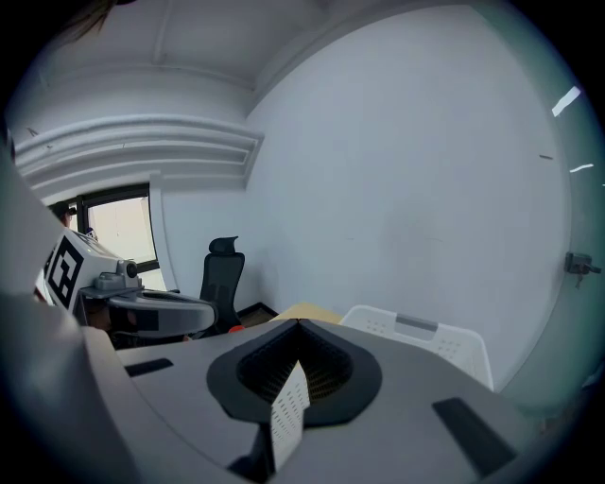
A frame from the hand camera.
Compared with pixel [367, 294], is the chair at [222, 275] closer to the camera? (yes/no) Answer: no
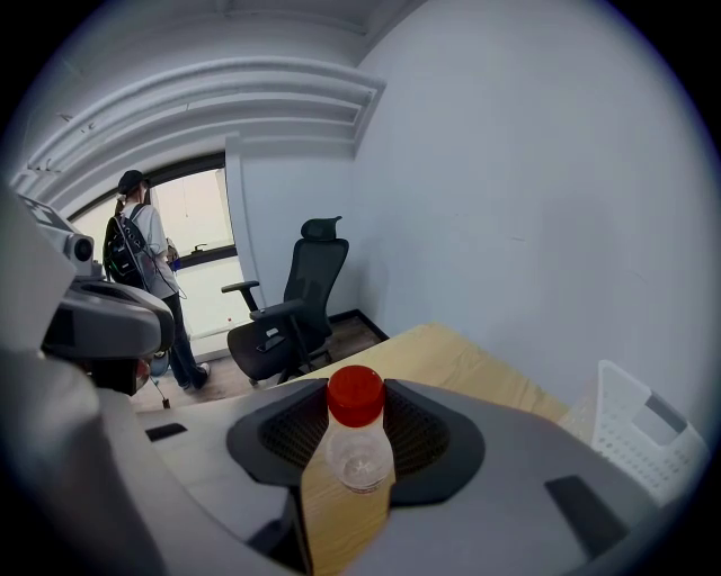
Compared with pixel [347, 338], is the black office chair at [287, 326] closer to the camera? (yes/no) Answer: yes
